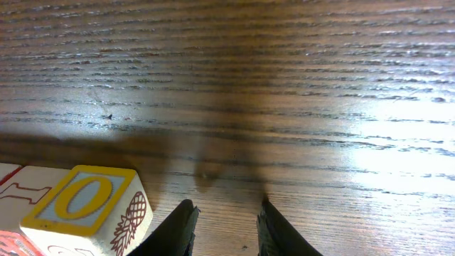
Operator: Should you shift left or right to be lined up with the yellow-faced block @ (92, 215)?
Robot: The yellow-faced block @ (92, 215) is positioned to the gripper's left.
